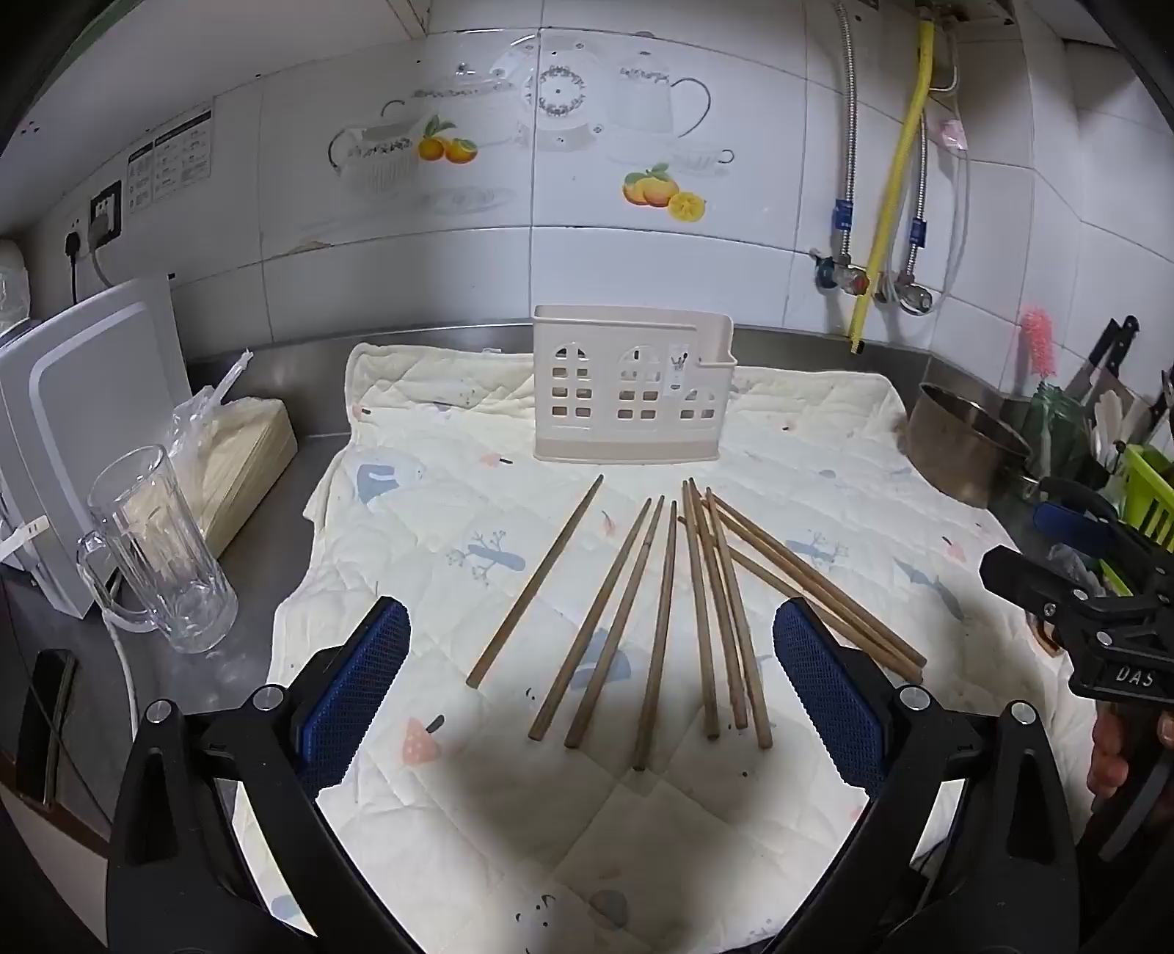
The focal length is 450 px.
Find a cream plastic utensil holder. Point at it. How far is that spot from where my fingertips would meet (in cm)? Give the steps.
Where the fingertips would meet: pixel (591, 591), depth ≈ 13.1 cm
Cream plastic utensil holder: pixel (632, 386), depth ≈ 40.4 cm
Forward = object depth - fingertip depth = 40.4 - 13.1 = 27.3 cm
Right of the fingertips ≈ 3.7 cm
Down from the fingertips ≈ -11.4 cm
Total distance = √(forward² + right² + down²) = √(27.3² + 3.7² + (-11.4)²) = 29.8 cm
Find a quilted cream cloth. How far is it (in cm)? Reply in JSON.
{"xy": [456, 470], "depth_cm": 41.5}
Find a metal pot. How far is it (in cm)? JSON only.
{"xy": [962, 448], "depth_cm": 38.7}
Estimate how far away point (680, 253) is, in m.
0.477
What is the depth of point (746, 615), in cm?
28.6
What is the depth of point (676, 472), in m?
0.438
